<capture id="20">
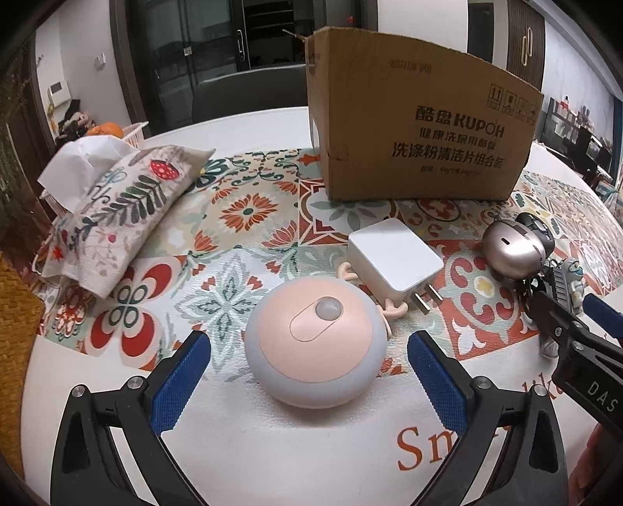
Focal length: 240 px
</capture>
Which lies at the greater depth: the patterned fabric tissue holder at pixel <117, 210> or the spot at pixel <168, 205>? the spot at pixel <168, 205>
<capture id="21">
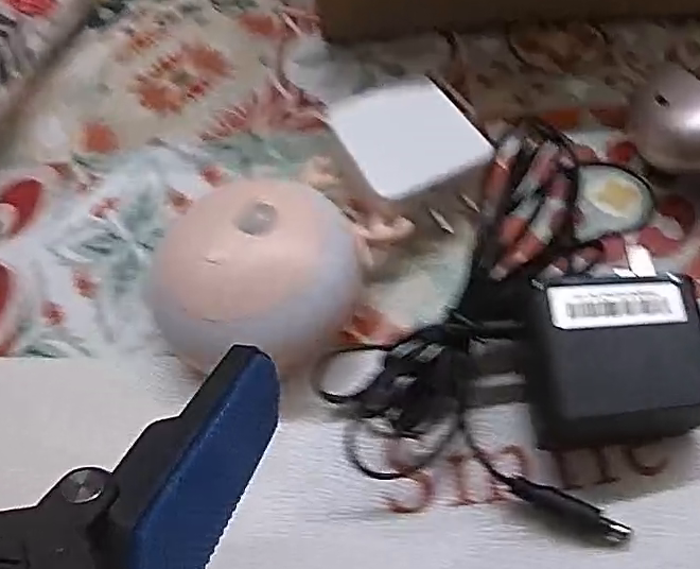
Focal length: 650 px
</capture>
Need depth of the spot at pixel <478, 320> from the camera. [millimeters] about 176mm
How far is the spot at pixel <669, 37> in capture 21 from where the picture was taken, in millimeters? about 266mm
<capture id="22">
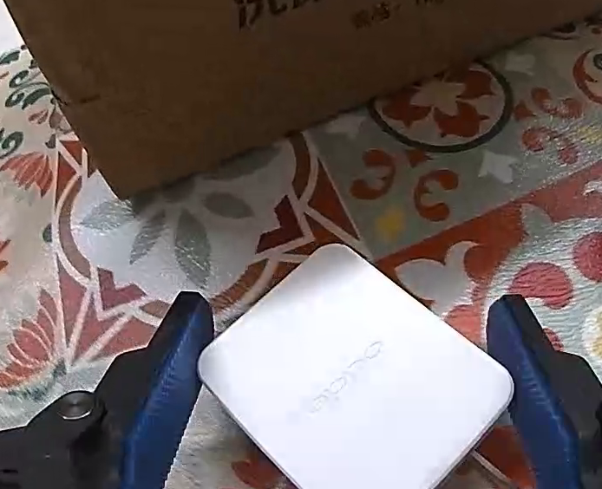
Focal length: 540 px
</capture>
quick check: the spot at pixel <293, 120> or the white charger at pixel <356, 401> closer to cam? the white charger at pixel <356, 401>
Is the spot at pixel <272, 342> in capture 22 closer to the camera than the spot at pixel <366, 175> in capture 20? yes
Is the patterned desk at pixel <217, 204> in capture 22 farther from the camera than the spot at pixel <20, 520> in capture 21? yes
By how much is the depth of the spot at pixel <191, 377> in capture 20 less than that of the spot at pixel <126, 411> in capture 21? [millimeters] 119mm
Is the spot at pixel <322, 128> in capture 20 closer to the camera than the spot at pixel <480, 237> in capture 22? no
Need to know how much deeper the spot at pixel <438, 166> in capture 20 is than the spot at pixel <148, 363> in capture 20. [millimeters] about 57mm
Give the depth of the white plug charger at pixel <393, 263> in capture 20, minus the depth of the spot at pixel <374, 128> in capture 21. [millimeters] -92mm
